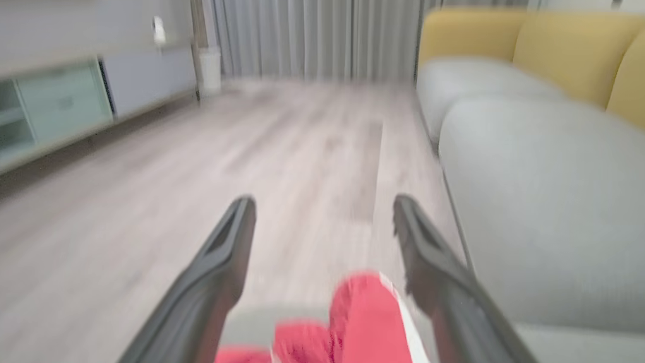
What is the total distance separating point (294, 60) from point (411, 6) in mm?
1272

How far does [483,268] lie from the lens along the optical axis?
2.489 feet

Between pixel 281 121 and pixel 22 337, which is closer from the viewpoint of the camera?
pixel 22 337

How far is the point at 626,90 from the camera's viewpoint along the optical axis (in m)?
1.225

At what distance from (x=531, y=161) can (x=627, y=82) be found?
2.646 feet

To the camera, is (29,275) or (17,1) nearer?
(29,275)

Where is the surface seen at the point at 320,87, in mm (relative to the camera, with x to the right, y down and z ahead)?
(-13, -885, 3250)

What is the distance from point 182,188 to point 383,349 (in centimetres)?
142.5

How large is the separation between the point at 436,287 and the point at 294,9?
12.440 ft

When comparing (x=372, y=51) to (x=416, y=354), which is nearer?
(x=416, y=354)

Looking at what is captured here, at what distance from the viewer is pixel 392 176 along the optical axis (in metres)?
1.572

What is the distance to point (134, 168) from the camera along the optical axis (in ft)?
5.558

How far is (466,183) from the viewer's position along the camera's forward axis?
999mm

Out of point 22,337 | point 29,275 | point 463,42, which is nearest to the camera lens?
point 22,337

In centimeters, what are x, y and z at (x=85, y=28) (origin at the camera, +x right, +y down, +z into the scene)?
(-143.8, -92.8, 203.5)

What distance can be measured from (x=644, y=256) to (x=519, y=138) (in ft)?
1.634

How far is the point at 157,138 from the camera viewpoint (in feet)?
6.838

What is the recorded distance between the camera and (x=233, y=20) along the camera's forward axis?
3585 mm

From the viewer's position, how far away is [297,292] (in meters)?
0.957

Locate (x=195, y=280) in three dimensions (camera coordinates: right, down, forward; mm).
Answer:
(-27, 21, 74)

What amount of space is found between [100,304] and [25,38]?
1.598 meters

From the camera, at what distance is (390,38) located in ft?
11.090

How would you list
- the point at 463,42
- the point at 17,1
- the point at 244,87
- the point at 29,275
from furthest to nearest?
1. the point at 244,87
2. the point at 463,42
3. the point at 17,1
4. the point at 29,275
